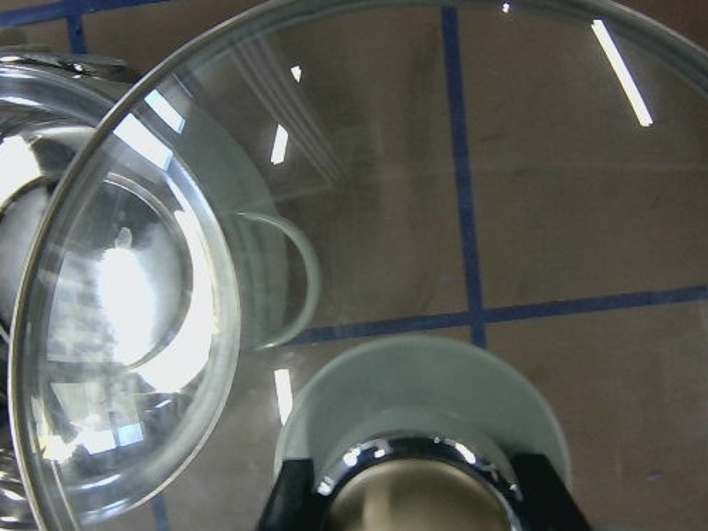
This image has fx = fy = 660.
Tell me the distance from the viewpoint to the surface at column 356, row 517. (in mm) 132
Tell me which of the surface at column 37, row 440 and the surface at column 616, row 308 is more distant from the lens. surface at column 616, row 308
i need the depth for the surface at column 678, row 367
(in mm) 443
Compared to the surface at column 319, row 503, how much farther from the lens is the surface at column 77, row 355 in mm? 79
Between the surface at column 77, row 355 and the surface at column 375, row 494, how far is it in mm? 129
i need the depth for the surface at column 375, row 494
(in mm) 131
